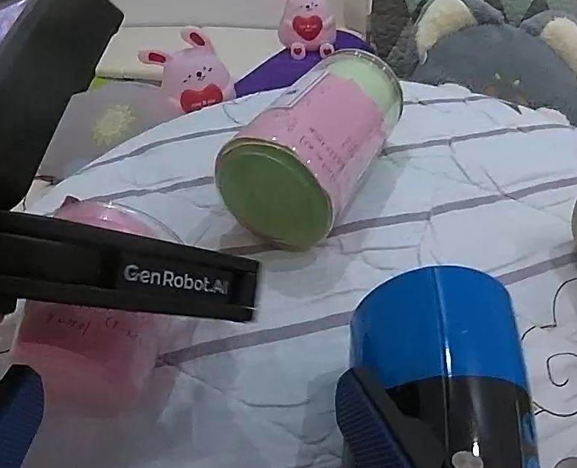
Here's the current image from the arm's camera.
1. How far is the spot at pixel [192, 361] from where the picture was taken? In centimetres, please.
About 19.1 centimeters.
2. how far away is the spot at pixel [352, 380] from the camera in this shot
In centimetres, please.
I'd say 11.6 centimeters.
3. Compute the depth of the spot at pixel [270, 334] in camera coordinates. In centimetres, please.
Estimated at 20.2 centimeters.
4. Which lies at the greater depth: the spot at pixel [254, 362] or the spot at pixel [429, 408]?
Farther: the spot at pixel [254, 362]
